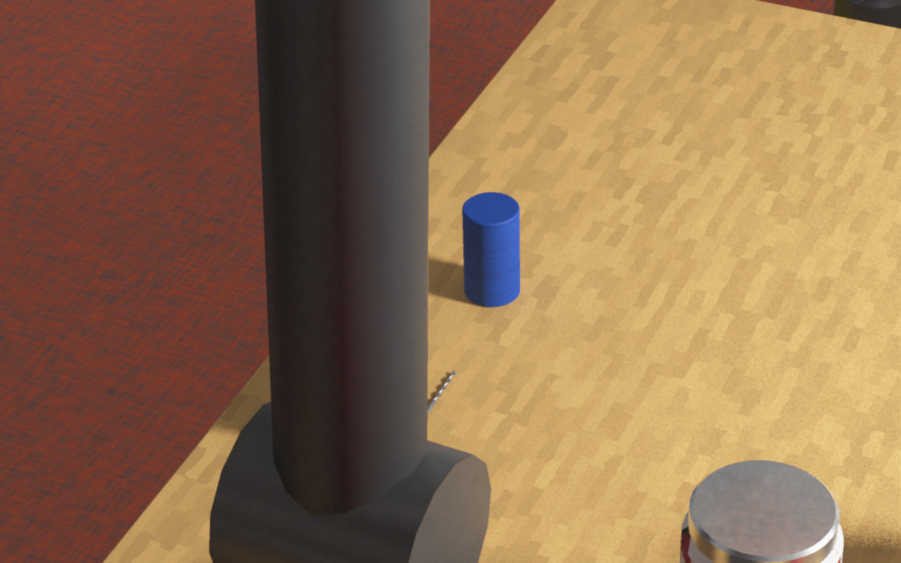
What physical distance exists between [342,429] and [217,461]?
283 millimetres

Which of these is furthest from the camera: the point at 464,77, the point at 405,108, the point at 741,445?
the point at 464,77

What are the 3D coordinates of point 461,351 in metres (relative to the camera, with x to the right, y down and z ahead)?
(0.007, 0.044, 1.465)

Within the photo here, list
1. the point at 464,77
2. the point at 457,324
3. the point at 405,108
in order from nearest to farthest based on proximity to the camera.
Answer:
the point at 405,108 < the point at 457,324 < the point at 464,77

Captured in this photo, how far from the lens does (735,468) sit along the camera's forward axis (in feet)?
4.003

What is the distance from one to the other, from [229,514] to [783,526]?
282mm

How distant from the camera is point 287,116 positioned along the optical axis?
40.78 inches

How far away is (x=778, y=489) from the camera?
1.206 m

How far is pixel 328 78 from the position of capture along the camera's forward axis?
1.016m

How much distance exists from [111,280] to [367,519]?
1983 mm

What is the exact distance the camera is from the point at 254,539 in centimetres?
116.8

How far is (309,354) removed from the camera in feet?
3.610

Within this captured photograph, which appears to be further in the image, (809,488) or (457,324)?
(457,324)

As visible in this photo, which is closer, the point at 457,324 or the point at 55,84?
the point at 457,324

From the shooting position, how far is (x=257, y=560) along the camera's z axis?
3.847 ft

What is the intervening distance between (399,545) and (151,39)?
2528 millimetres

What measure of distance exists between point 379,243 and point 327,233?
0.024 m

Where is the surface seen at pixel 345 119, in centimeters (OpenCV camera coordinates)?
(-4.6, -7.2, 102.7)

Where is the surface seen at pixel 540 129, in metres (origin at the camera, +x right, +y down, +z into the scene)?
(0.064, -0.109, 1.666)

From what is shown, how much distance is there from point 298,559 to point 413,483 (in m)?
0.071

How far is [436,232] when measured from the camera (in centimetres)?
156.8

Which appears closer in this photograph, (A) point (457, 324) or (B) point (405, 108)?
(B) point (405, 108)

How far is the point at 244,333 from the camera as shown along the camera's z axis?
298.2cm
